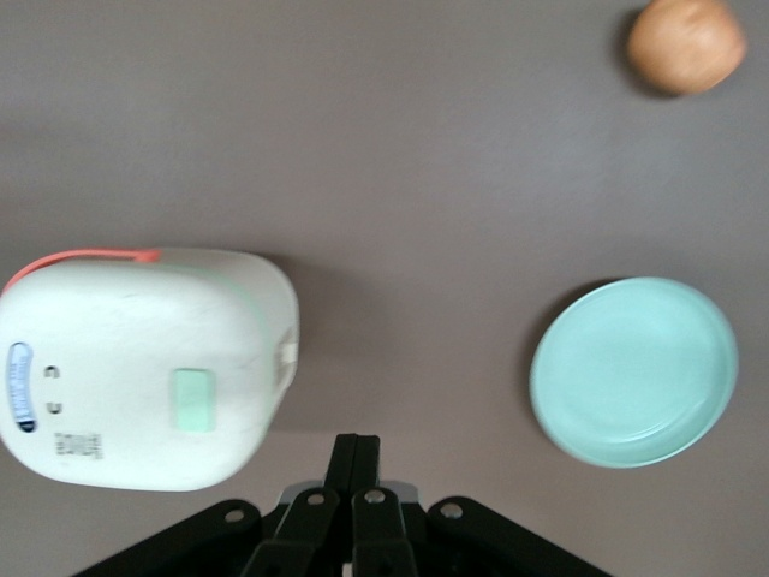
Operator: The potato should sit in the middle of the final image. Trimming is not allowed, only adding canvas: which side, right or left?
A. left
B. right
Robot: B
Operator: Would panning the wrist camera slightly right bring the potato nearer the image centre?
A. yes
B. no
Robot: A
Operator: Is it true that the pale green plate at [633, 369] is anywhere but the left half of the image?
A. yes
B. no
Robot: A
